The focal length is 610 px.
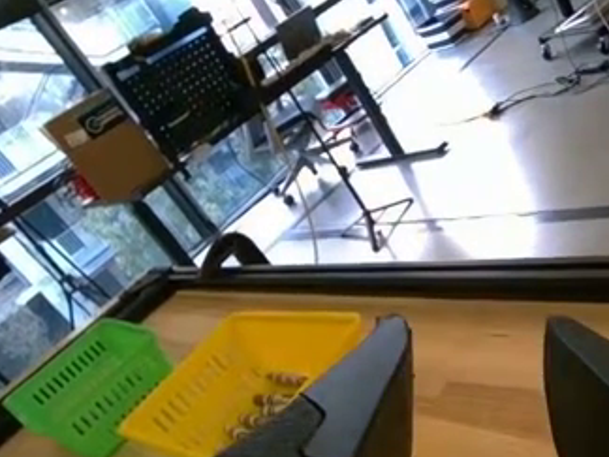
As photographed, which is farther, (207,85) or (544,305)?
(207,85)

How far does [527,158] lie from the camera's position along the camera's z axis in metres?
2.67

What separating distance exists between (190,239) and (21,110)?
114.3 centimetres

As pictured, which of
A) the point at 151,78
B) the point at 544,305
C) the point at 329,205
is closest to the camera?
the point at 544,305

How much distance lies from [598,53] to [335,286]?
3.31 m

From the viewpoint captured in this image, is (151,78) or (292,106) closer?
(151,78)

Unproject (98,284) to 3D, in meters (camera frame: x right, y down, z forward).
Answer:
(-1.167, 0.331, 3.842)

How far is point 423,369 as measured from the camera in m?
0.38

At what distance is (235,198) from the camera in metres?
3.98

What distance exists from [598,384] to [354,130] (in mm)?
4193

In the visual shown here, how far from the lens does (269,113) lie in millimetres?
3667

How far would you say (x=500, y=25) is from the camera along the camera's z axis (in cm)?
496.5

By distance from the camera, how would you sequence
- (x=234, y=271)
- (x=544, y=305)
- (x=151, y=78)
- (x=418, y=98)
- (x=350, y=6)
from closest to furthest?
1. (x=544, y=305)
2. (x=234, y=271)
3. (x=151, y=78)
4. (x=418, y=98)
5. (x=350, y=6)

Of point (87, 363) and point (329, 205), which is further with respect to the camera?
point (329, 205)

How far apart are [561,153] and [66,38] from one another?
112.66 inches

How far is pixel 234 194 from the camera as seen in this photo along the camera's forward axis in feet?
13.04

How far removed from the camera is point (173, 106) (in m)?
2.44

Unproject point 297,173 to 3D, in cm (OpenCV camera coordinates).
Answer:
(-2.8, -36.0, 412.8)

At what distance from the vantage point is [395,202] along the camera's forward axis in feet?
10.08

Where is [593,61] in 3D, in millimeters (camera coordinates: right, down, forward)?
(1596, -941, 3169)

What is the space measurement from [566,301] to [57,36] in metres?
3.95

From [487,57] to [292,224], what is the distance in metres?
2.06

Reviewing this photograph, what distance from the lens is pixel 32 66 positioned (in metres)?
3.79
